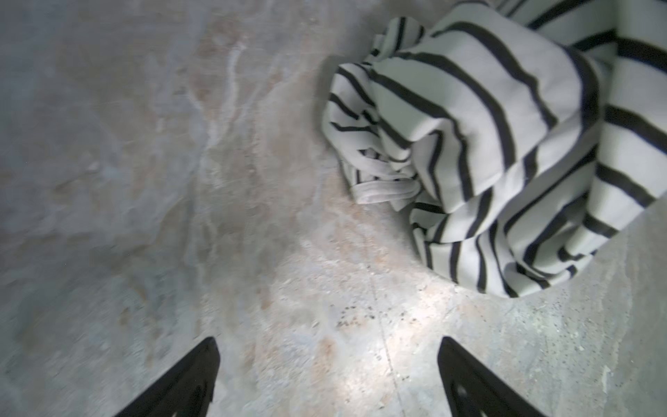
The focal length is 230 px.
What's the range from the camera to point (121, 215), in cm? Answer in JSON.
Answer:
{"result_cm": 17.4}
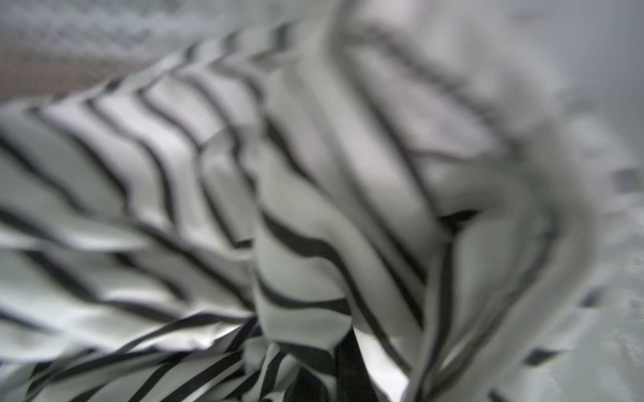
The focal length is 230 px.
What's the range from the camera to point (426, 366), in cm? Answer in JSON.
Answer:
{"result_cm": 7.2}
